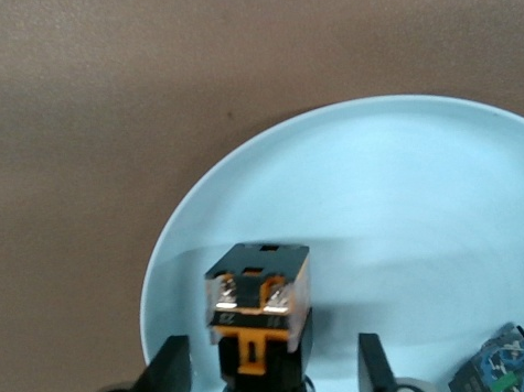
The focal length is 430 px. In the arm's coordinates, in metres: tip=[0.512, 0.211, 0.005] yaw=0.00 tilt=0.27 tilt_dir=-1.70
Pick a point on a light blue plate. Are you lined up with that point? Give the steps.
Light blue plate: pixel (453, 220)
Spot straight below the gripper: (274, 354)
Offset right in the image ≈ 0.066 m
Offset up in the image ≈ 0.050 m
Image right, in the arm's axes = (cos(yaw), sin(yaw)) = (cos(0.00), sin(0.00)) = (1.000, 0.000)
Image up, in the arm's axes = (-sin(yaw), cos(yaw)) = (0.000, 1.000)
Move = offset right × image right + offset up × image up = 0.066 × (1.000, 0.000) + 0.050 × (0.000, 1.000) = (0.066, 0.050) m
Target = tip + move = (0.512, 0.211) + (0.066, 0.050) = (0.578, 0.261) m
Distance to move = √(0.066² + 0.050²) = 0.083 m
Lined up (within 0.02 m)? 0.083 ≥ 0.02, so no
